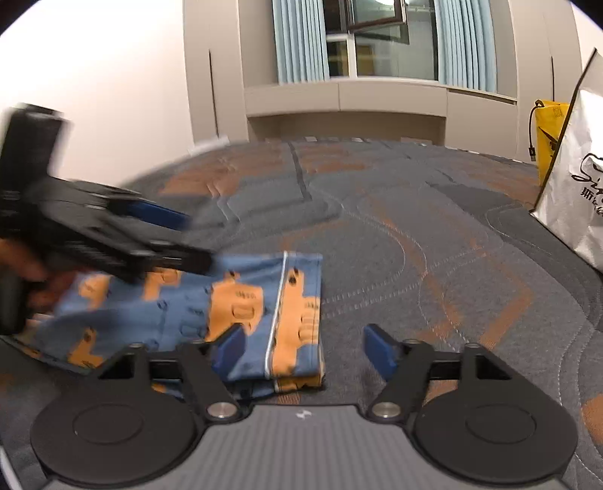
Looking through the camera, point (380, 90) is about 1.49 m away.
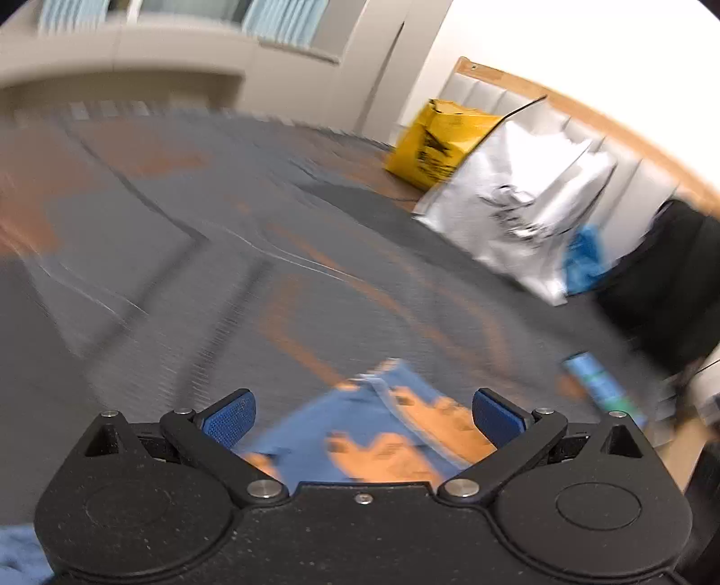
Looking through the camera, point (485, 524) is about 0.05 m away.
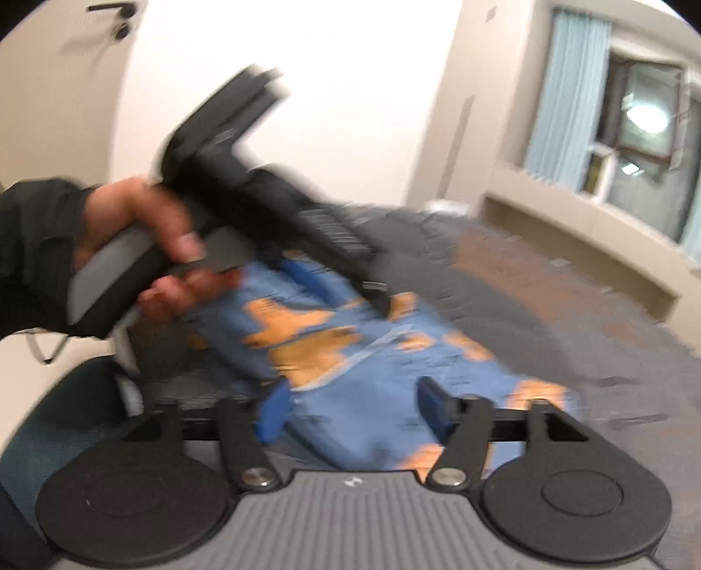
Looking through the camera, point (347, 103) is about 1.63 m away.
